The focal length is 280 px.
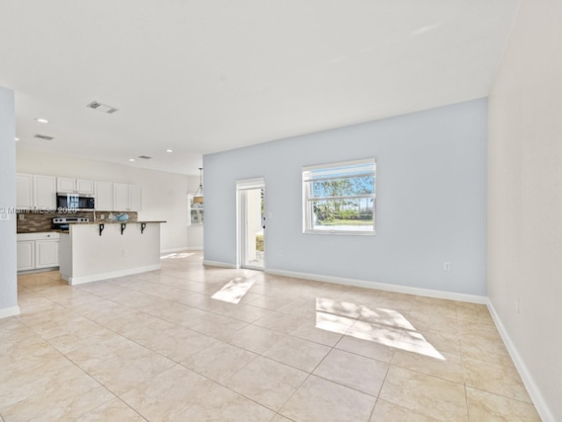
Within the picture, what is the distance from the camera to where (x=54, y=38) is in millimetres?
2303

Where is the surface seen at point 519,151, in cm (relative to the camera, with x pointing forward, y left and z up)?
(227, -184, 46)

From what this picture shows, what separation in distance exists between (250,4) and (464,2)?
5.13 feet

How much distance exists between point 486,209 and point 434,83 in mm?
1724

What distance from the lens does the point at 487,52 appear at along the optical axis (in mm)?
2751

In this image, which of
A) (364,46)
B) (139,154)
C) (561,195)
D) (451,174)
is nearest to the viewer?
(561,195)

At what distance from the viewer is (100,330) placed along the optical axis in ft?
9.15

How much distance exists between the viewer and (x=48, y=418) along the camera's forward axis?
1.56m

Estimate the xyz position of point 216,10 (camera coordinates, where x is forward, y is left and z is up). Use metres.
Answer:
(2.07, 0.49, 1.51)

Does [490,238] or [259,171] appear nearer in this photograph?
[490,238]

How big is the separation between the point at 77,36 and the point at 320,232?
4.09 metres

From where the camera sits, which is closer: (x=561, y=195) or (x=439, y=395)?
(x=561, y=195)

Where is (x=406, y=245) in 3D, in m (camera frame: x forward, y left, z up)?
(4.22, -1.84, -0.51)

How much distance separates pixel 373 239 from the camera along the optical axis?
4467 mm

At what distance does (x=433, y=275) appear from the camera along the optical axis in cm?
404

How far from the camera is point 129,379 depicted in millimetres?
1965

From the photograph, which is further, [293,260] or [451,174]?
[293,260]

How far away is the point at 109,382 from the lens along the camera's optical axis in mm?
1912

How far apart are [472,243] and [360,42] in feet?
9.64

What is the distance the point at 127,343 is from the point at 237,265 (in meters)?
3.63

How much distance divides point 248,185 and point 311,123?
208 cm

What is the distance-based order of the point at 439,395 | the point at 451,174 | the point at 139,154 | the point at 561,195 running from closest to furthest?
the point at 561,195 < the point at 439,395 < the point at 451,174 < the point at 139,154

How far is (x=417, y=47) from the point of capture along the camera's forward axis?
8.65ft
